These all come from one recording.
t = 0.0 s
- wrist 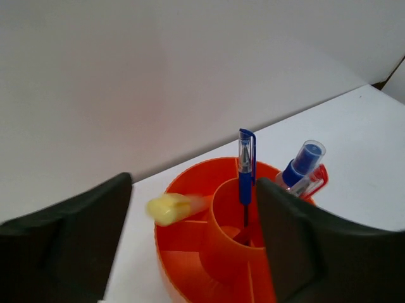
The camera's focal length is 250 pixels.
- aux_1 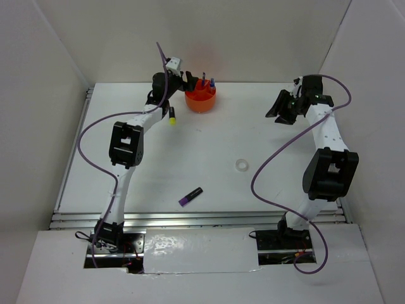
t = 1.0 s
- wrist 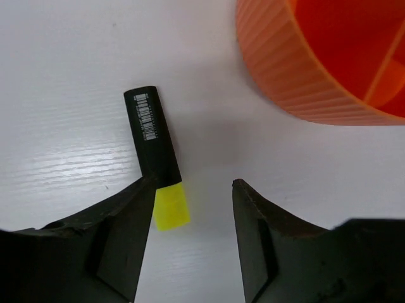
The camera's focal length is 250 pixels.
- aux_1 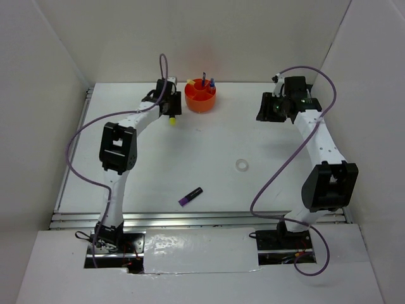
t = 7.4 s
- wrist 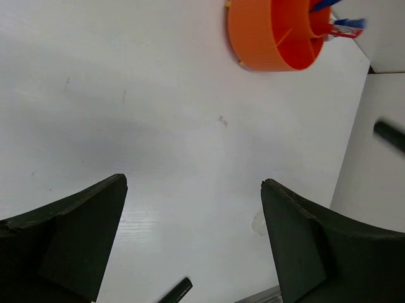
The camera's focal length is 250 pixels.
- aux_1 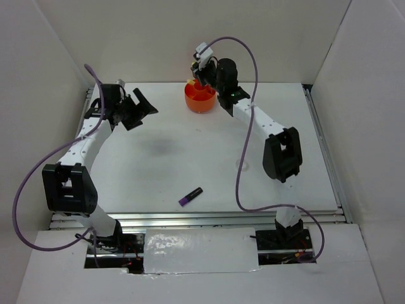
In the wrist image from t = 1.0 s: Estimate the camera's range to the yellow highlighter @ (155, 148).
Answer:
About 177 mm.
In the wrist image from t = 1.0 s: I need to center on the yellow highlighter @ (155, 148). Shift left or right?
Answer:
Left.
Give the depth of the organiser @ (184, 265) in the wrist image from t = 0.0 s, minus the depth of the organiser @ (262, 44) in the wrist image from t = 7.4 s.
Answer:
-101 mm.
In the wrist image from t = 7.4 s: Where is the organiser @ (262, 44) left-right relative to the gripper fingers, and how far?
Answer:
85 mm to the right.
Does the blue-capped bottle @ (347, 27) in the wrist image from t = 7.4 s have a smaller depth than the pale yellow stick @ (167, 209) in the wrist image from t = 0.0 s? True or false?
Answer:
False.
